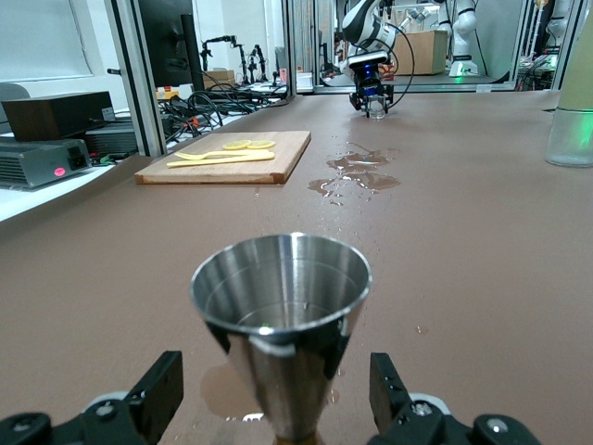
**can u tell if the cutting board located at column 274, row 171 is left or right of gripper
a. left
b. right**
a. left

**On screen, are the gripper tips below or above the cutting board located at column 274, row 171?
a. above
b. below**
b. below

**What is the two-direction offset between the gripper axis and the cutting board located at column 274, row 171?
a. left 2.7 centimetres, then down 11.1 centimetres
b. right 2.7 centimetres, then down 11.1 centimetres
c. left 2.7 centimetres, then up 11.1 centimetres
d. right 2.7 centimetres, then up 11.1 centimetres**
c. left 2.7 centimetres, then up 11.1 centimetres

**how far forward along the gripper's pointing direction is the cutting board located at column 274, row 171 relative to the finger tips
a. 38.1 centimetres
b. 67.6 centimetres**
a. 38.1 centimetres

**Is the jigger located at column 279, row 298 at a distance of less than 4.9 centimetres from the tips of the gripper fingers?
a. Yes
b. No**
b. No

